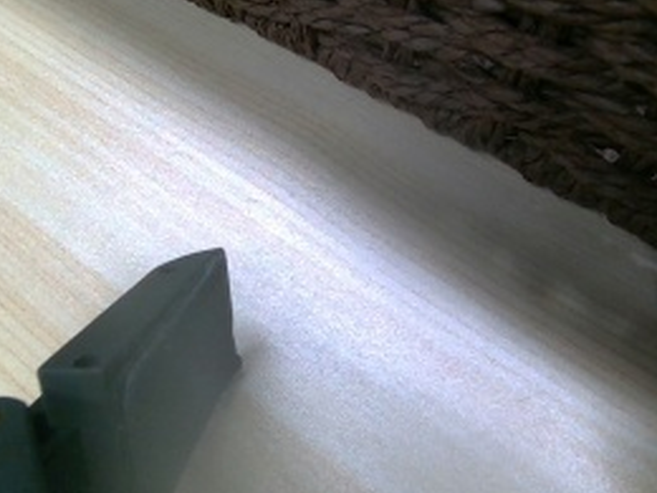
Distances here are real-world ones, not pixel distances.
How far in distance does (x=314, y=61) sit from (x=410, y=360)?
7.8 cm

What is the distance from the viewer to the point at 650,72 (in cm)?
7.5

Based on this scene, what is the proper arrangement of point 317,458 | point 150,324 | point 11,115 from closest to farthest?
point 150,324 < point 317,458 < point 11,115

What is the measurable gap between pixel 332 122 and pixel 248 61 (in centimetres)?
3.0

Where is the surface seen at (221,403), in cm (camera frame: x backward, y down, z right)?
(-10.1, 2.8, -1.9)

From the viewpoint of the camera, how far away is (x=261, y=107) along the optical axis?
13.3cm

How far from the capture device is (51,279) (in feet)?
0.386

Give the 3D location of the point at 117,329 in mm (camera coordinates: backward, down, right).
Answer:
(-71, 10, -25)

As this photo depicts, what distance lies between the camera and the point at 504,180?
0.115 metres

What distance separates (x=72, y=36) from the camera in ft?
0.499

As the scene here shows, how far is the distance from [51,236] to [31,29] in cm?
6.7

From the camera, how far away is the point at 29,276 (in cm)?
11.9

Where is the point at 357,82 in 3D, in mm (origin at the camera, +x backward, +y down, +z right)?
(-129, -38, 7)

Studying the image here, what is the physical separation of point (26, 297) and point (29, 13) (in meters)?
0.086

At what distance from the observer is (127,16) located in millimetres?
153

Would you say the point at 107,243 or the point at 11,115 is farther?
the point at 11,115

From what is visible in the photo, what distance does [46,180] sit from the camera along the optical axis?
0.426 feet

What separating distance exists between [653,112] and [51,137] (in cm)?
12.7

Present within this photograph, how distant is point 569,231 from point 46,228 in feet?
0.357

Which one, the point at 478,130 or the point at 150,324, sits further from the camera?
the point at 478,130

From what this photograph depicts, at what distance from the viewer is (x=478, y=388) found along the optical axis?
9.5 cm

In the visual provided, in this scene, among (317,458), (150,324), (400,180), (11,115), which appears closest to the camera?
(150,324)

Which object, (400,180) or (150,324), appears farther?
(400,180)
